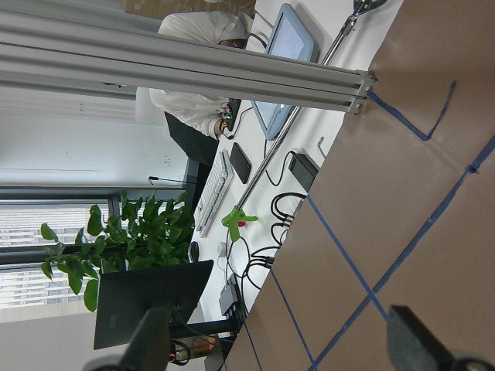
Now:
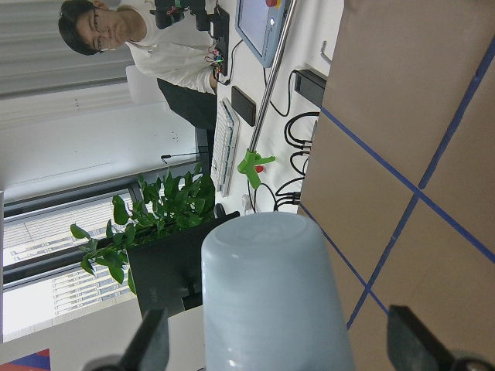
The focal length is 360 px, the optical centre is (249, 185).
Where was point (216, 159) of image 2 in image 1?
[203, 201]
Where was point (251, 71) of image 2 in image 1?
[255, 137]
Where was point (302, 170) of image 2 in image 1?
[279, 239]
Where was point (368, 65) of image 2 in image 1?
[352, 176]
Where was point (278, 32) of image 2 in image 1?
[285, 115]
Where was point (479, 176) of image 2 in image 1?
[419, 297]
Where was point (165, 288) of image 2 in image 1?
[125, 317]
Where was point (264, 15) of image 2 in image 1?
hidden
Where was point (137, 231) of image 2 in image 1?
[107, 245]
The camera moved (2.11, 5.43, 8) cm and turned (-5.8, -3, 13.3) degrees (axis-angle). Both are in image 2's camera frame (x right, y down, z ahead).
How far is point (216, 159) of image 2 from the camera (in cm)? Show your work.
Same point in image 1: (203, 201)
Lens distortion: small
With the camera's turn undone = (203, 201) rotated by (5.8, 3, -13.3) degrees = (223, 173)
Disparity in y = 173 - 159 = 14 px
Pixels from centre = 173 - 185 = -12 px
Depth = (focal length × move down - pixels from centre × move ahead) / disparity = (360 × 5.43 - (-12) × 8) / 14 = (1954.8 - (-96)) / 14 = 2050.8 / 14 = 146.5 cm
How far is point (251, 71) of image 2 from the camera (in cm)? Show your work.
Same point in image 1: (255, 137)
Lens distortion: small
With the camera's turn undone = (255, 137) rotated by (5.8, 3, -13.3) degrees = (258, 97)
Disparity in y = 97 - 71 = 26 px
Pixels from centre = 97 - 185 = -88 px
Depth = (focal length × move down - pixels from centre × move ahead) / disparity = (360 × 5.43 - (-88) × 8) / 26 = (1954.8 - (-704)) / 26 = 2658.8 / 26 = 102.3 cm
